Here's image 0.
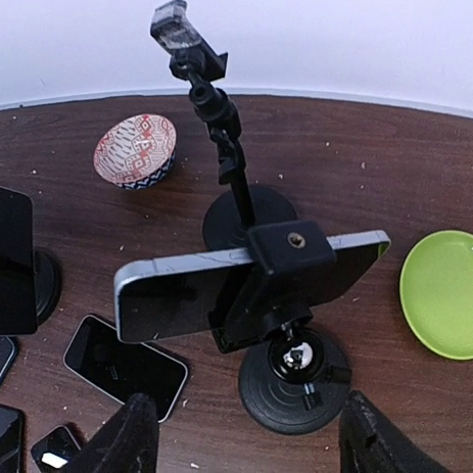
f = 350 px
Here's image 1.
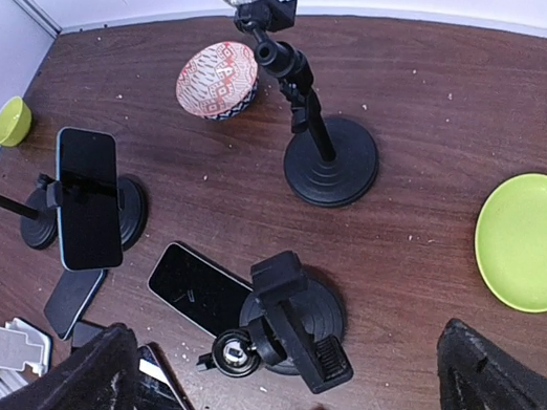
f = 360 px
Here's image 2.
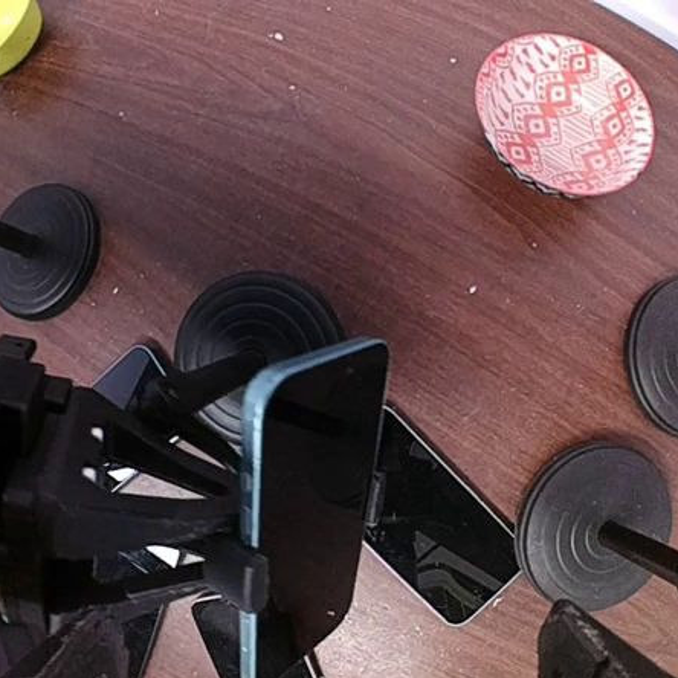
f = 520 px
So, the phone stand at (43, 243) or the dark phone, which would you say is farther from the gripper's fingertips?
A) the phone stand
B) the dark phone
A

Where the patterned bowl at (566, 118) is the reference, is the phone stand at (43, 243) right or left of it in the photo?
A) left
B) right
A

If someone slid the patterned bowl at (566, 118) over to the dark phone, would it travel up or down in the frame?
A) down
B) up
A

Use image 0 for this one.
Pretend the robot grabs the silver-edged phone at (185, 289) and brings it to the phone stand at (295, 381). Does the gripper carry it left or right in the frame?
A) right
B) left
A

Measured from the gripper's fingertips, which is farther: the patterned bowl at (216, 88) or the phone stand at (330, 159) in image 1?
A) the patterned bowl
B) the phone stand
A

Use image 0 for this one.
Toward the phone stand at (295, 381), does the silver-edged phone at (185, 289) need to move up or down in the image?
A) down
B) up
A

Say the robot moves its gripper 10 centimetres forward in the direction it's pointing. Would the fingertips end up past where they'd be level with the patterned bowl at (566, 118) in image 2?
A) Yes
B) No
B

